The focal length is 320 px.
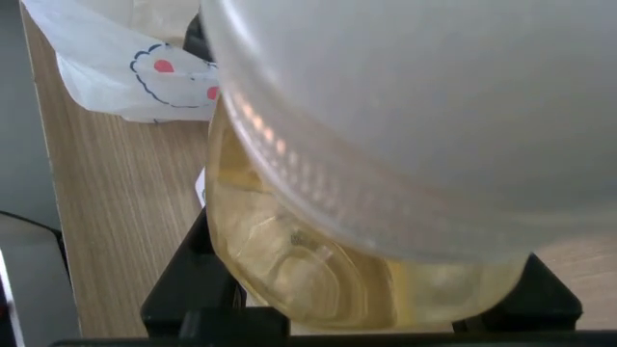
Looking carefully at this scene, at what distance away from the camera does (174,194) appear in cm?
28.5

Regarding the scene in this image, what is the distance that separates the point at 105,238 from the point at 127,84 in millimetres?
124

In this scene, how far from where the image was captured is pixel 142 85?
0.830 feet

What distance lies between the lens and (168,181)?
0.945 ft

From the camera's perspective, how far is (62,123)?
0.269m

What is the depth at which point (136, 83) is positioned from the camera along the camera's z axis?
0.820 feet

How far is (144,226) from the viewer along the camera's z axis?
26.1cm

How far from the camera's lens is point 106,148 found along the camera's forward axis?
276 millimetres

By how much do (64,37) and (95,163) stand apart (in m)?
0.102

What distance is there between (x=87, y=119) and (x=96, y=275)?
0.140 m

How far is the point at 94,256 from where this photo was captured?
23.7 cm

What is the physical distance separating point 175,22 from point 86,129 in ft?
0.517

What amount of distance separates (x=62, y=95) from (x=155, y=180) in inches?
4.45

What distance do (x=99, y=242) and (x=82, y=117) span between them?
0.386 ft

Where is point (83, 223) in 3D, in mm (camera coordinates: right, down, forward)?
(-175, 40, 243)

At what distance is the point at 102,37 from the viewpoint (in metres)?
0.212

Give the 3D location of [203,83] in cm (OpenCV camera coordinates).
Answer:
(-9.0, -7.7, 27.2)

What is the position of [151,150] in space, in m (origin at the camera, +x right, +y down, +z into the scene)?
(-0.146, -0.020, 0.294)
